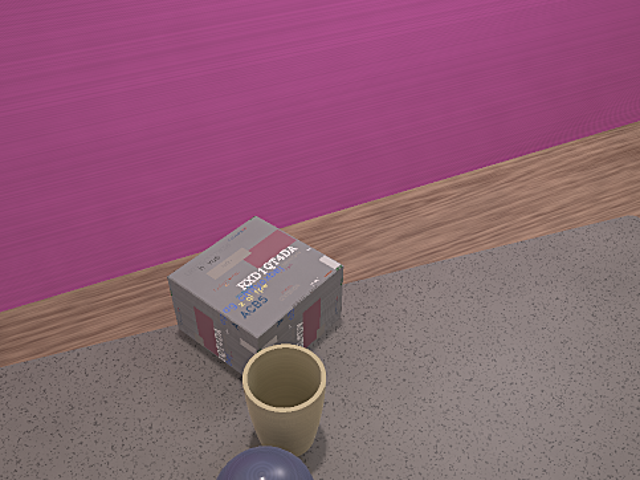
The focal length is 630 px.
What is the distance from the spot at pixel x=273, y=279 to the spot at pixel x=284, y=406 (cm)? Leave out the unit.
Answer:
8.8
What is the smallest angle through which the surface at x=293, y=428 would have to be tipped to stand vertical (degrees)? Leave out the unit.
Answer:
4
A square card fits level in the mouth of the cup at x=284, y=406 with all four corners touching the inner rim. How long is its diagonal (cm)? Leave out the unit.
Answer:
4.4
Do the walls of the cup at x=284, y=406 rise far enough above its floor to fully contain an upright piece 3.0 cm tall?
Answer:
yep
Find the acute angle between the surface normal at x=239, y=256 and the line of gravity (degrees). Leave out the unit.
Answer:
0
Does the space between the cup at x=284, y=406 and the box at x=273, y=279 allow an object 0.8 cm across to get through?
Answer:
yep
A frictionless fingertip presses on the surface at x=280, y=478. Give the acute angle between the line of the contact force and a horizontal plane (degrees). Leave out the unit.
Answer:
70
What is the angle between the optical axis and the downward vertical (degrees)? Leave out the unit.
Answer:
49
